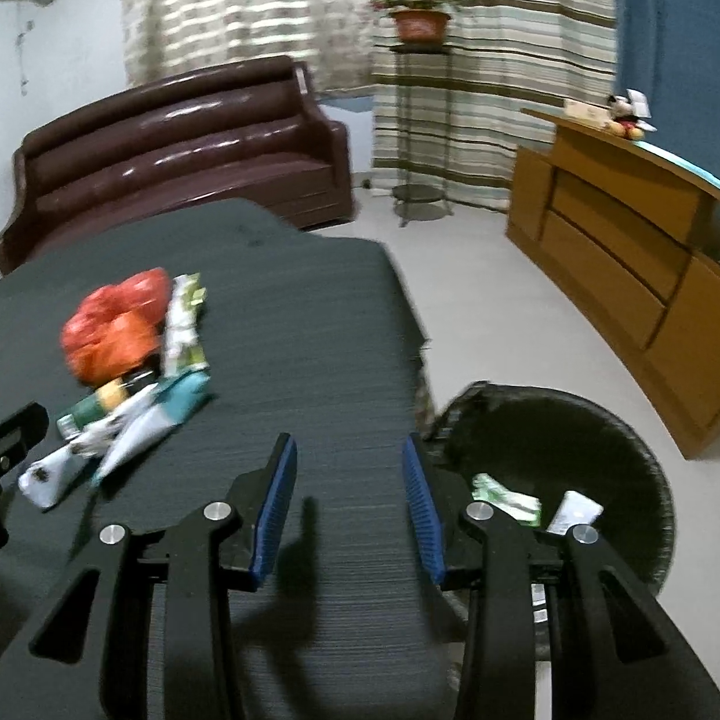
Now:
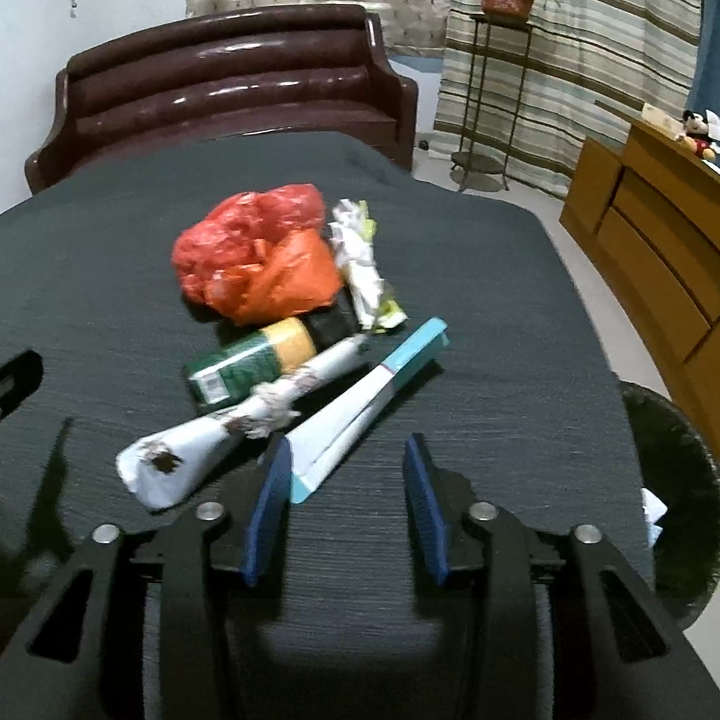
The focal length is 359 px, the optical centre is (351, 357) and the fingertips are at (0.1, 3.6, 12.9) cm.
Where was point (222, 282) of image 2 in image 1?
[77, 358]
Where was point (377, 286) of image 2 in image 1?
[186, 345]
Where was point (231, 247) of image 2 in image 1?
[89, 332]
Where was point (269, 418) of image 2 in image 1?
[94, 444]
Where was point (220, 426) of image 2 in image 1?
[66, 450]
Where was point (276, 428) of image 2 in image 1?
[101, 451]
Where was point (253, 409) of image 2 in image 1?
[83, 439]
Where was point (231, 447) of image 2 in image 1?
[82, 464]
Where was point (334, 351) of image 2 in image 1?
[134, 398]
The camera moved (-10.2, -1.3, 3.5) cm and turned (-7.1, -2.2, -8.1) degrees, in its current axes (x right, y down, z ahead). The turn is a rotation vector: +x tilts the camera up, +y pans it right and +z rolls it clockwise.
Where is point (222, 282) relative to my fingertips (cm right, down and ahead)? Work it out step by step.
In image 1: (77, 358)
Lens distortion: too large to triangulate
Depth by eye ≈ 14.1 cm
Right of the camera ≈ -5.4 cm
Down from the camera ≈ -3.1 cm
Offset = (right, down, depth) - fingertips = (-5.4, -3.1, 14.1) - (0.1, 3.6, 12.9) = (-5.5, -6.7, 1.2) cm
If I closed now, would that point be between the fingertips? no
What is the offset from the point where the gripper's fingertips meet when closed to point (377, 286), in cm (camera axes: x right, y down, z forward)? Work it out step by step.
In image 1: (186, 345)
Lens distortion: too large to triangulate
Depth by eye ≈ 16.0 cm
Right of the camera = (x - centre x) × depth / focal length = (377 - 351) × 16.0 / 359 = 1.2 cm
Down from the camera = (y - centre y) × depth / focal length = (286 - 357) × 16.0 / 359 = -3.2 cm
Offset = (right, down, depth) - fingertips = (1.2, -3.2, 16.0) - (0.1, 3.6, 12.9) = (1.1, -6.8, 3.1) cm
If I closed now, would that point be between the fingertips? no
